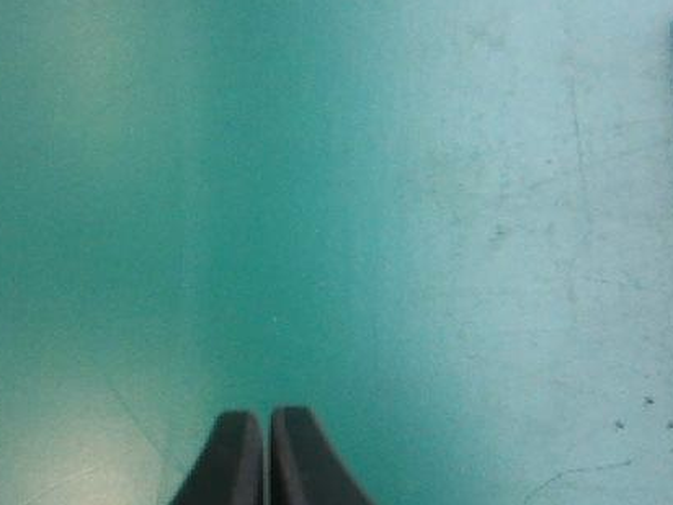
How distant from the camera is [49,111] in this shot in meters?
0.329

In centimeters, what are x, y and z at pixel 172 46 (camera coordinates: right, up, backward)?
(-7.0, 8.8, -34.2)

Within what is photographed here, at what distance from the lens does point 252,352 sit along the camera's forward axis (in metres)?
0.316

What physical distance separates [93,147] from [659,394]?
0.768 ft

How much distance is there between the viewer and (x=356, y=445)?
12.09 inches

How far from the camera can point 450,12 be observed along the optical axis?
330mm

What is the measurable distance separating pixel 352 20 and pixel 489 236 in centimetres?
10.5

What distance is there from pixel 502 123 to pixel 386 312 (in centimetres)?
8.6

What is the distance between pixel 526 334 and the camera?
307 millimetres

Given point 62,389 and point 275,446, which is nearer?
point 275,446

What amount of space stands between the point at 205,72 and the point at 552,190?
0.485ft

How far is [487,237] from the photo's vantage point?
31.4 cm

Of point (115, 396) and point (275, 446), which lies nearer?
point (275, 446)

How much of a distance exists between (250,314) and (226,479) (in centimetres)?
22.8

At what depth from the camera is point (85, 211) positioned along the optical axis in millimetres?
323

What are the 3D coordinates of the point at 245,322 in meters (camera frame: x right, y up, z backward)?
(-0.036, -0.028, -0.319)

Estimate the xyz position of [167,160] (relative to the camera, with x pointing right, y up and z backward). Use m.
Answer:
(-0.071, 0.038, -0.333)

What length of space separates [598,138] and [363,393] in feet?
0.428

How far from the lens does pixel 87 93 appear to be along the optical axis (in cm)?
33.1

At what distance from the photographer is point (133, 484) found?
303mm
